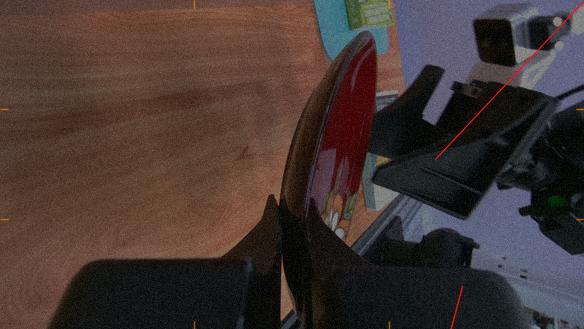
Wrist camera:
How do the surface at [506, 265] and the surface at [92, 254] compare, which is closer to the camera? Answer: the surface at [92, 254]
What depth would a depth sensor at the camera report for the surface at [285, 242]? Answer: 3.5 inches
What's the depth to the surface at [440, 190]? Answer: 8.7 inches
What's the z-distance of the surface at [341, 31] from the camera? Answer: 18.2 inches
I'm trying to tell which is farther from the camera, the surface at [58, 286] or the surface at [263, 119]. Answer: the surface at [263, 119]
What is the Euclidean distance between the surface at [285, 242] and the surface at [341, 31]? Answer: 17.6 inches
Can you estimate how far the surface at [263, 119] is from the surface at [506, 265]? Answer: 16.0 inches
